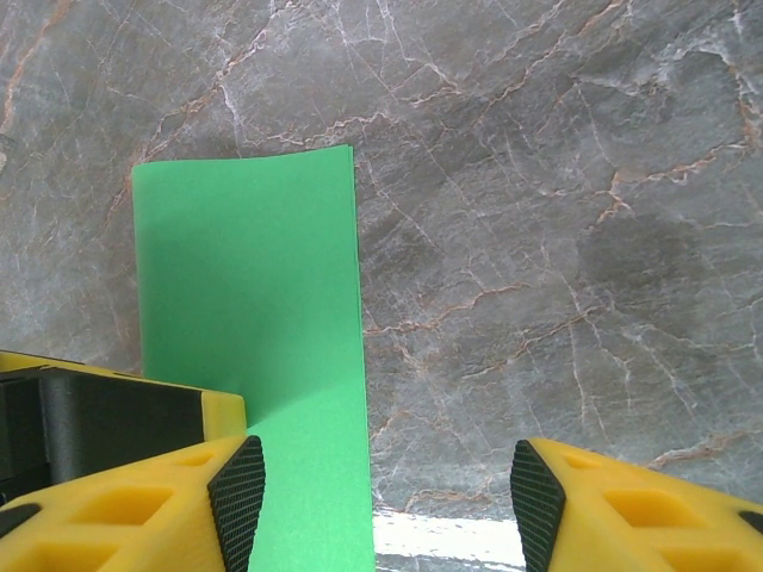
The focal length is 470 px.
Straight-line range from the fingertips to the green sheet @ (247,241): 4 inches.
